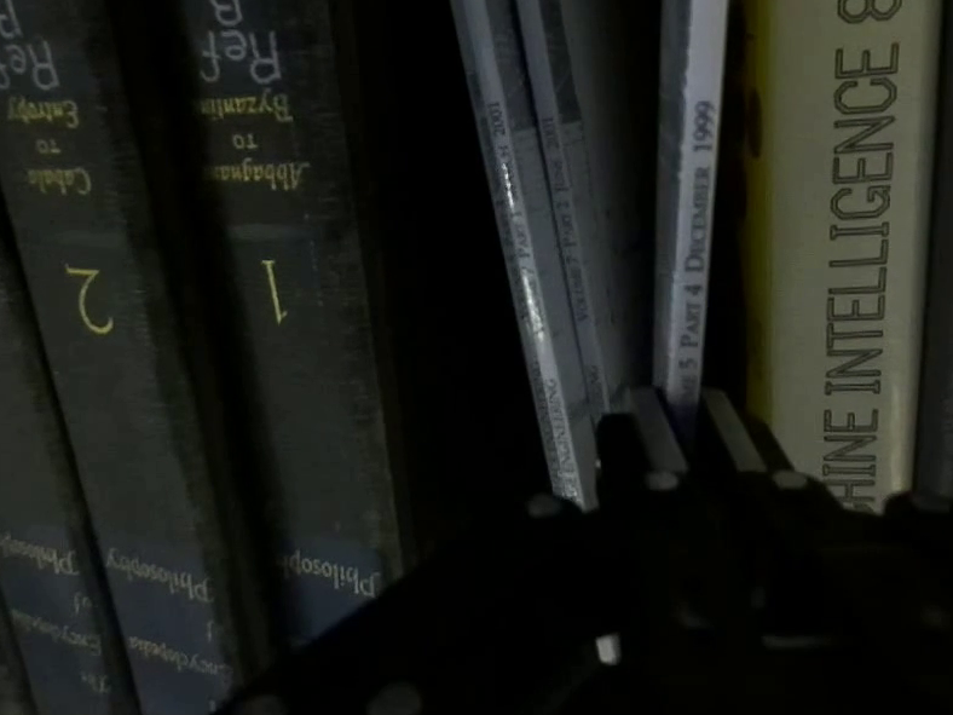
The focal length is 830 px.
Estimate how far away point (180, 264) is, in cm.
19.6
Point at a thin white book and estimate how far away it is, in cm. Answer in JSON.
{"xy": [842, 1], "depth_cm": 20.0}
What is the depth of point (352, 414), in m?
0.202
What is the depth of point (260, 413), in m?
0.211
